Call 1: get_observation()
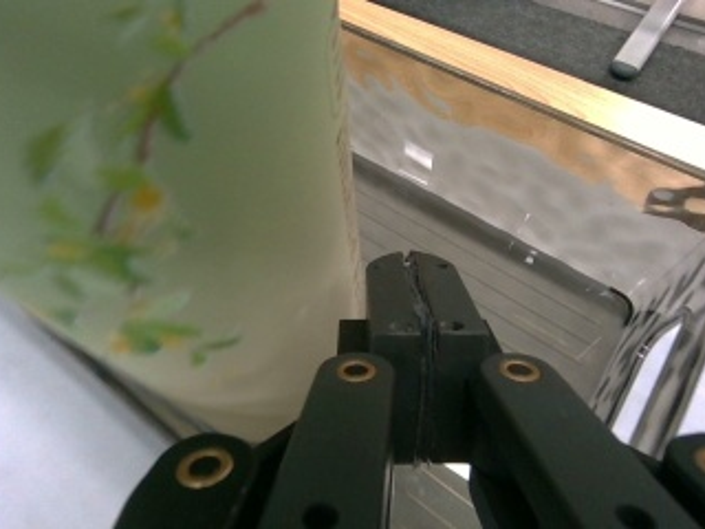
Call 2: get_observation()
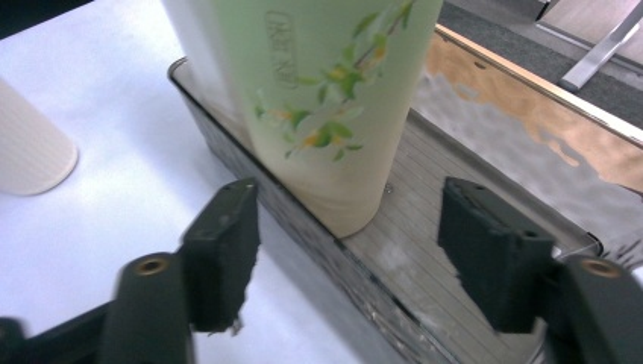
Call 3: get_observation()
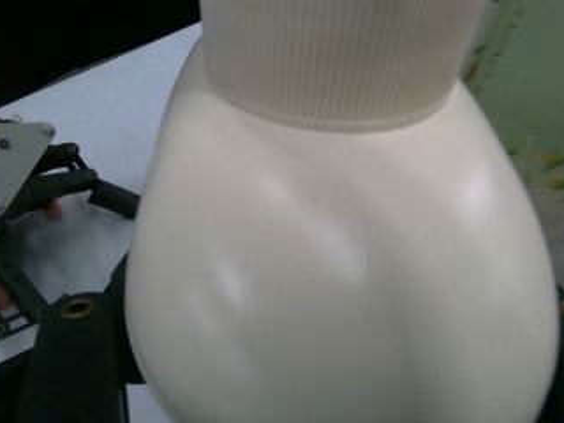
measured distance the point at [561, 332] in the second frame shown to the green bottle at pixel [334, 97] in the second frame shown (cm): 8.2
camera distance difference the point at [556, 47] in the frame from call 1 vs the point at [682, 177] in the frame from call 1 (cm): 107.9
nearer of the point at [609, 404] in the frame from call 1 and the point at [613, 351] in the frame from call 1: point at [609, 404] in the frame from call 1
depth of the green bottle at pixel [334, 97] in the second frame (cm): 10.5
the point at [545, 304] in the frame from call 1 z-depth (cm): 20.5
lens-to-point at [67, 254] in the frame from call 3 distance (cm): 28.6
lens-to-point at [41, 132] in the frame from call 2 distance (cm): 23.2
